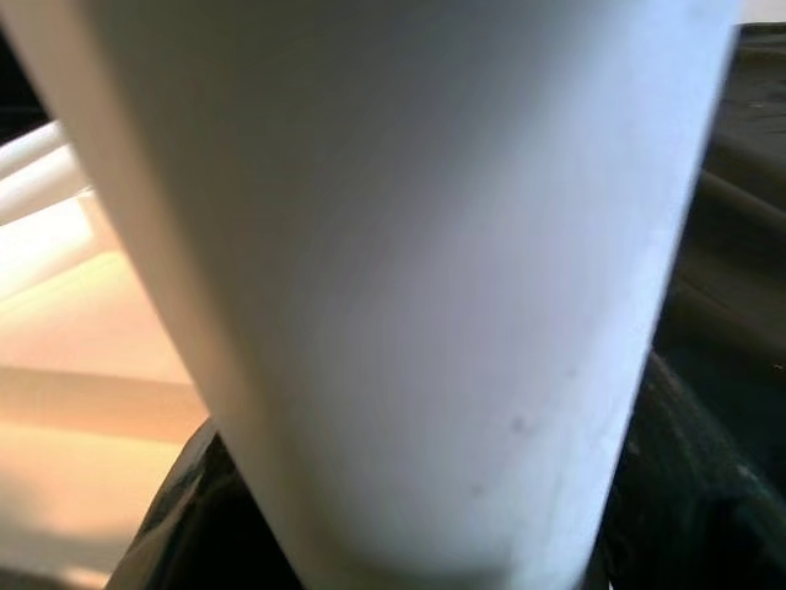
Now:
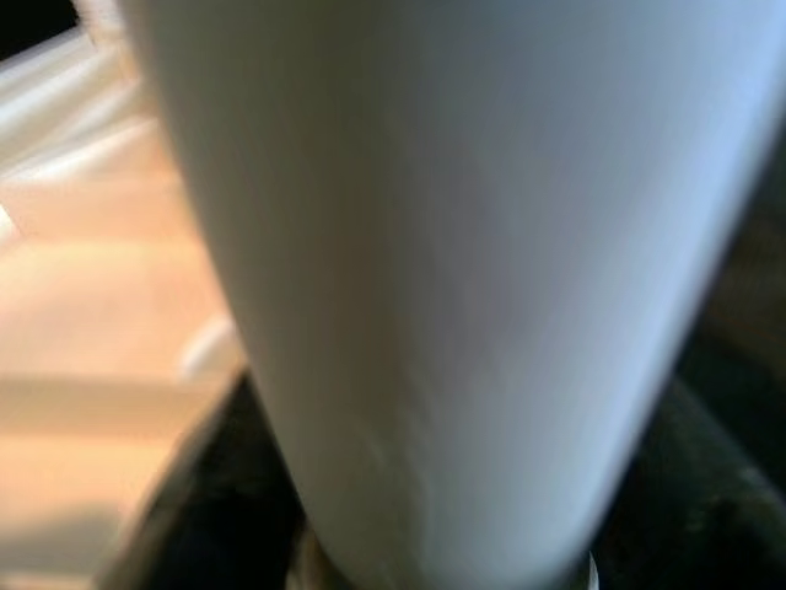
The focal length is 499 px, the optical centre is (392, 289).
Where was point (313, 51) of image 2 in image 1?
out of view
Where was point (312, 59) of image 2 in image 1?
out of view
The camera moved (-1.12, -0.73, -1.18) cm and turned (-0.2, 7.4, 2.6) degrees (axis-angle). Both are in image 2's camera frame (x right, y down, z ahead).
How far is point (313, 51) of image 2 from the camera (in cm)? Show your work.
In image 1: out of view, so can't triangulate
Estimated depth ~ 4.2 cm
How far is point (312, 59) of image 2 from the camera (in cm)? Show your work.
In image 1: out of view, so can't triangulate
Estimated depth ~ 4.2 cm
